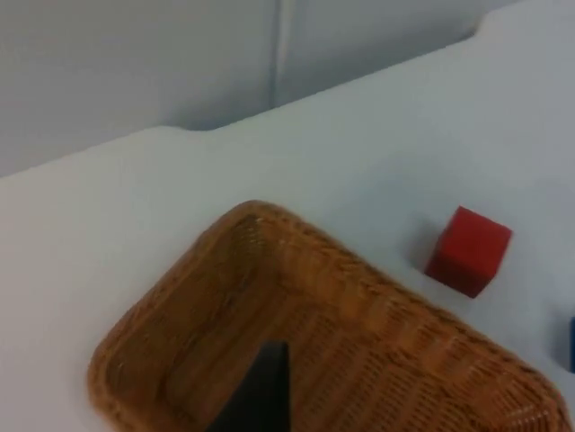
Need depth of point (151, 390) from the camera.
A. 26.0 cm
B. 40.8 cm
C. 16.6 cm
B.

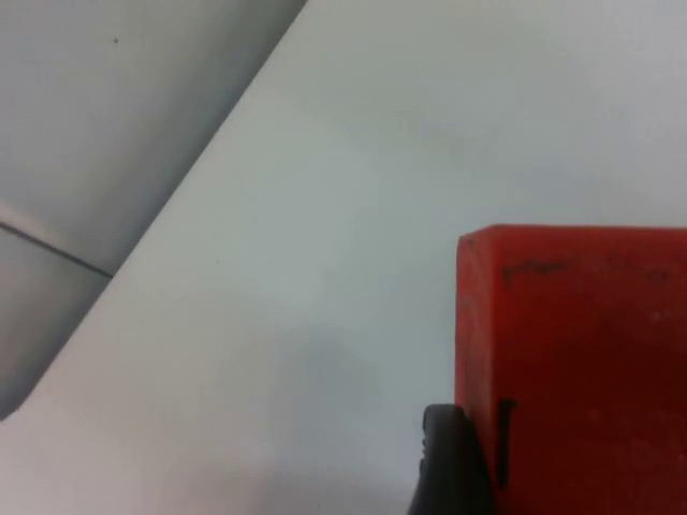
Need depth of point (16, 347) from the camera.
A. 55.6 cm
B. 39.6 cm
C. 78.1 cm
B.

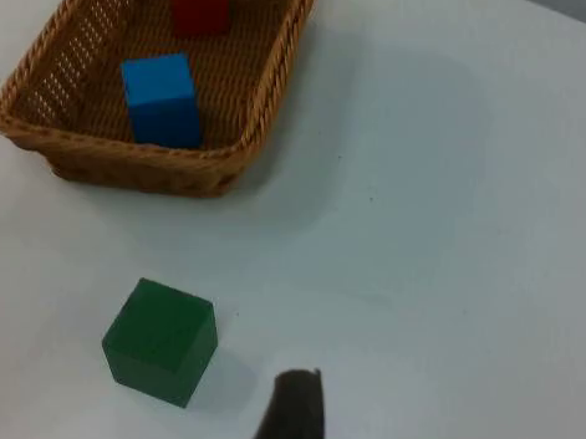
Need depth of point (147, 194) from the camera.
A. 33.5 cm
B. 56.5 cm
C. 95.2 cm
B.

